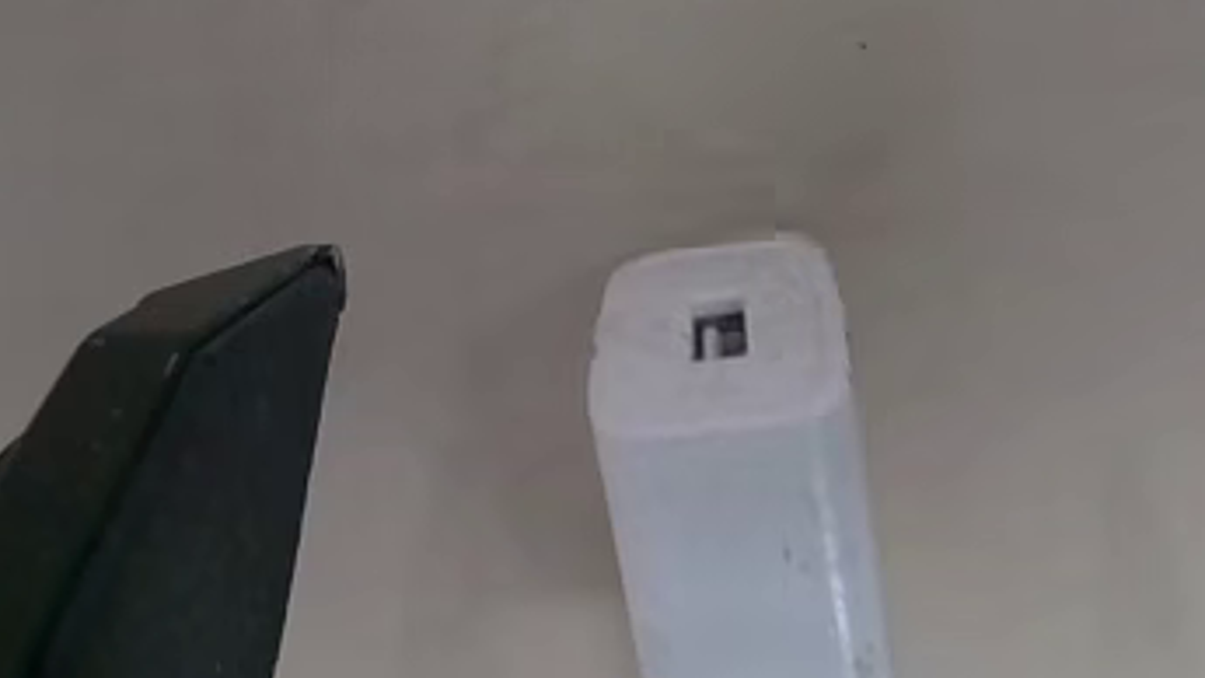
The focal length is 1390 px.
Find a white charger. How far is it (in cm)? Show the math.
Location: (728, 445)
Opposite edges: (624, 572), (870, 537)
Span in pixels = sqrt((870 - 624)**2 + (572 - 537)**2) = 248 px
Real span ~ 2.0 cm
Distance = focal length * real span / span in pixels = 1390 * 2.0 / 248 = 11.2 cm
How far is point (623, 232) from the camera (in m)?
0.14
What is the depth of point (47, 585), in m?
0.06
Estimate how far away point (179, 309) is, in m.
0.08
